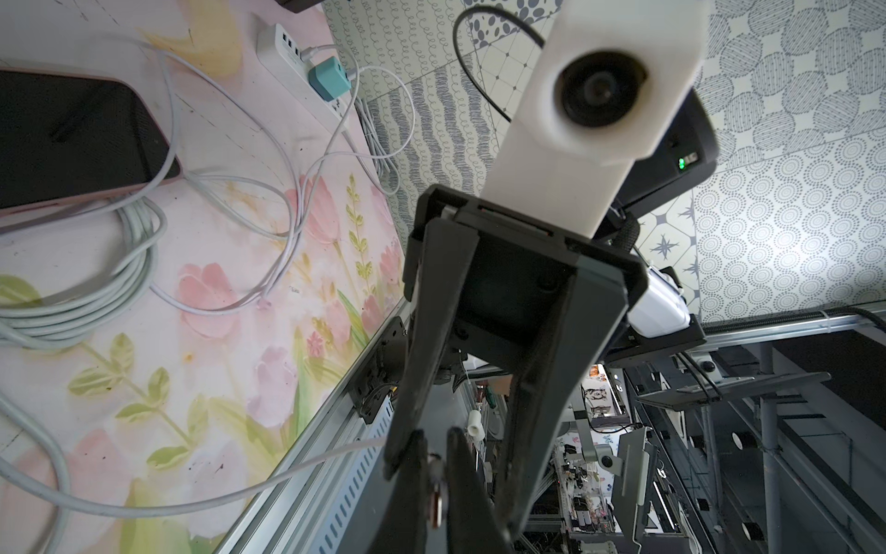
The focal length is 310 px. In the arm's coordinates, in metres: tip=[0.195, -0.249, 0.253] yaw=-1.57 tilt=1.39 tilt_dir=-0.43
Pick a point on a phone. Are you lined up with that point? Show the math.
Phone: at (84, 147)
Where the gripper would land, going straight down: (437, 445)
Gap right in the picture ~ -0.082 m
Gap up in the picture ~ 0.166 m
Picture right, in the arm's axes = (cos(yaw), sin(yaw)) = (cos(-1.57), sin(-1.57)) = (0.001, -1.000)
Picture up, in the arm's axes = (-sin(yaw), cos(yaw)) = (1.000, 0.001)
Move = gap right * picture right + gap up * picture up = -0.082 * (0.001, -1.000) + 0.166 * (1.000, 0.001) = (0.166, 0.082) m
Goal = tip + move = (0.195, -0.249) + (0.166, 0.082) = (0.361, -0.167) m
Length of the move = sqrt(0.166**2 + 0.082**2) = 0.185 m
Lined up (within 0.02 m)? 0.185 >= 0.02, so no
